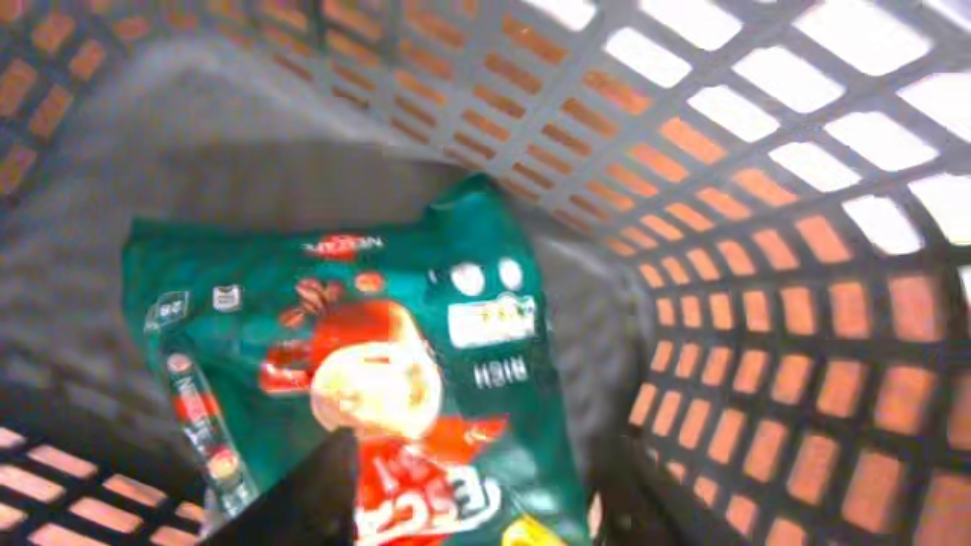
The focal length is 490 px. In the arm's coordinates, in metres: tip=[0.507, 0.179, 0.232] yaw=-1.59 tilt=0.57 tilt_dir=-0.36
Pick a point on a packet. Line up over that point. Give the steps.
Packet: pixel (366, 349)
Spot straight below the gripper: (426, 385)
Offset right in the picture ~ -0.024 m
Offset up in the picture ~ 0.014 m
Picture right, in the arm's axes = (cos(yaw), sin(yaw)) = (cos(-1.59), sin(-1.59)) = (-0.019, -1.000)
Picture up, in the arm's axes = (-sin(yaw), cos(yaw)) = (1.000, -0.019)
Move = offset right * picture right + offset up * picture up = -0.024 * (-0.019, -1.000) + 0.014 * (1.000, -0.019) = (0.014, 0.024) m
Goal = tip + move = (0.507, 0.179) + (0.014, 0.024) = (0.521, 0.203) m
Length of the move = sqrt(0.014**2 + 0.024**2) = 0.028 m
Already lined up (within 0.02 m)? 0.028 >= 0.02, so no
